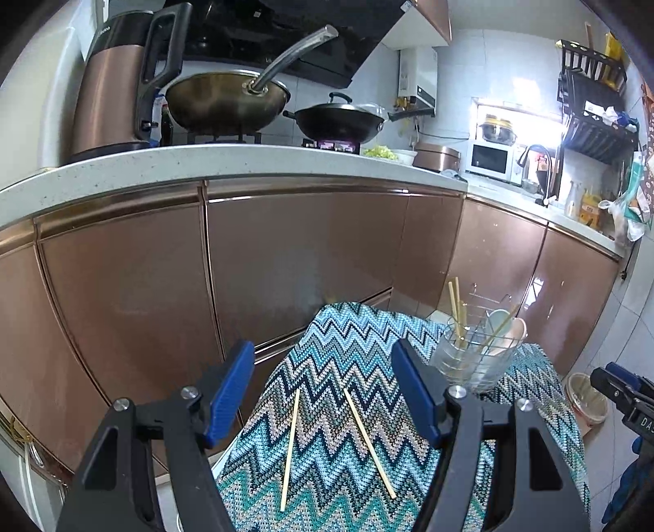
### Depth reading at the spot at pixel (248, 139)?
60.6 cm

### Work out how far the spot at pixel (455, 134) is from the camera's viewpoint.
140.1 cm

### Which is farther out, the spot at pixel (456, 202) or the spot at pixel (156, 238)?
The spot at pixel (456, 202)

### is the spot at pixel (286, 94) behind the spot at pixel (421, 278) depth-wise
No

### How much distance separates the camera from the spot at pixel (233, 172)?
31.8 cm

### How far does the spot at pixel (456, 202) sit from the spot at pixel (156, 238)?
111.8 cm

